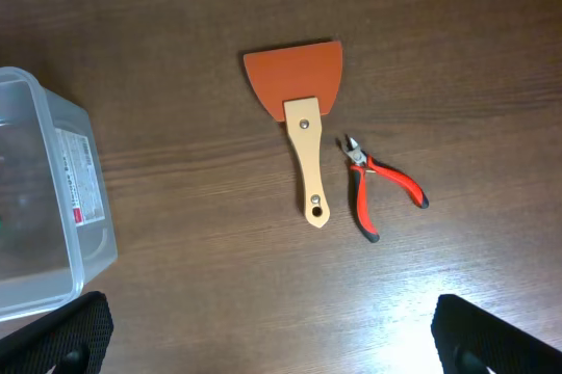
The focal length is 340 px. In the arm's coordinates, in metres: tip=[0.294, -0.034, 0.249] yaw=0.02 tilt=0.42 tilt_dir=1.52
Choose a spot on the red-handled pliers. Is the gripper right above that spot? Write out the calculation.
Red-handled pliers: pixel (365, 164)
Spot straight below the gripper: (261, 216)
Error right in the picture ≈ 0.108 m
Error up in the picture ≈ 0.055 m
Picture right, in the arm's axes = (cos(yaw), sin(yaw)) = (cos(0.02), sin(0.02)) = (1.000, 0.020)
Picture up, in the arm's axes = (-sin(yaw), cos(yaw)) = (-0.020, 1.000)
Move = error right × picture right + error up × picture up = 0.108 × (1.000, 0.020) + 0.055 × (-0.020, 1.000) = (0.107, 0.057) m
Target = tip + move = (0.294, -0.034) + (0.107, 0.057) = (0.401, 0.023) m
Distance to move = √(0.107² + 0.057²) = 0.121 m
Lined up (within 0.02 m)? 0.121 ≥ 0.02, so no
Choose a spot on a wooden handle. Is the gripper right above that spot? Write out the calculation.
Wooden handle: pixel (303, 110)
Spot straight below the gripper: (261, 216)
Error right in the picture ≈ 0.041 m
Error up in the picture ≈ 0.108 m
Picture right, in the arm's axes = (cos(yaw), sin(yaw)) = (cos(0.02), sin(0.02)) = (1.000, 0.020)
Picture up, in the arm's axes = (-sin(yaw), cos(yaw)) = (-0.020, 1.000)
Move = error right × picture right + error up × picture up = 0.041 × (1.000, 0.020) + 0.108 × (-0.020, 1.000) = (0.039, 0.109) m
Target = tip + move = (0.294, -0.034) + (0.039, 0.109) = (0.333, 0.075) m
Distance to move = √(0.039² + 0.109²) = 0.116 m
Lined up (within 0.02 m)? 0.116 ≥ 0.02, so no
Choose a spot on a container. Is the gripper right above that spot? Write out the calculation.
Container: pixel (23, 274)
Spot straight below the gripper: (261, 216)
Error right in the picture ≈ -0.249 m
Error up in the picture ≈ -0.064 m
Picture right, in the arm's axes = (cos(yaw), sin(yaw)) = (cos(0.02), sin(0.02)) = (1.000, 0.020)
Picture up, in the arm's axes = (-sin(yaw), cos(yaw)) = (-0.020, 1.000)
Move = error right × picture right + error up × picture up = -0.249 × (1.000, 0.020) + (-0.064) × (-0.020, 1.000) = (-0.248, -0.069) m
Target = tip + move = (0.294, -0.034) + (-0.248, -0.069) = (0.046, -0.103) m
Distance to move = √((-0.248)² + (-0.069)²) = 0.257 m
Lined up (within 0.02 m)? 0.257 ≥ 0.02, so no
